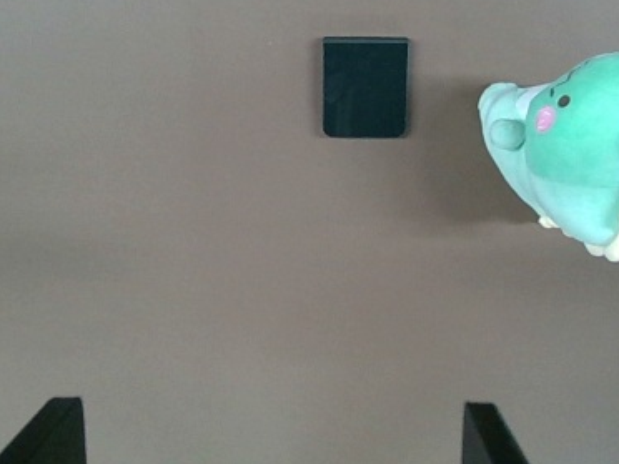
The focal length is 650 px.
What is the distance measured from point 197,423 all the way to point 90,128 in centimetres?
31.5

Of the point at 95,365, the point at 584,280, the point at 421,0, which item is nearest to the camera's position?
the point at 421,0

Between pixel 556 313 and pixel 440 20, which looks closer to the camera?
pixel 440 20

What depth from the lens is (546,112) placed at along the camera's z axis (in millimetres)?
410

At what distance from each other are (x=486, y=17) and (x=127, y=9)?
30.5 cm

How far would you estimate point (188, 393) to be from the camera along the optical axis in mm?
664

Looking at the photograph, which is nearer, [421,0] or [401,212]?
[421,0]

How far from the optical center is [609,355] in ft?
2.053

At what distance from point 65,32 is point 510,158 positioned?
38.7 centimetres

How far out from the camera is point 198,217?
59.9cm

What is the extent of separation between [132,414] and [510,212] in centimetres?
42.8

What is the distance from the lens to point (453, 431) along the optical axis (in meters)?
0.663

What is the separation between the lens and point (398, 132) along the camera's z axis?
0.562 metres

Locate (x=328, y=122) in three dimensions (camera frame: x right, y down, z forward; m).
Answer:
(0.017, -0.097, 0.562)

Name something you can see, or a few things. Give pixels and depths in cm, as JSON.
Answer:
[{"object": "plush dinosaur", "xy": [599, 150], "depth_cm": 38.3}, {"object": "phone", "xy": [365, 87], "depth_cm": 55.0}]

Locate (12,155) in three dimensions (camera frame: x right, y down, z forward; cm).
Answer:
(-27.2, -7.1, 58.8)

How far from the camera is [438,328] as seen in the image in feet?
2.050

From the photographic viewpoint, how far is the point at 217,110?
56.5cm
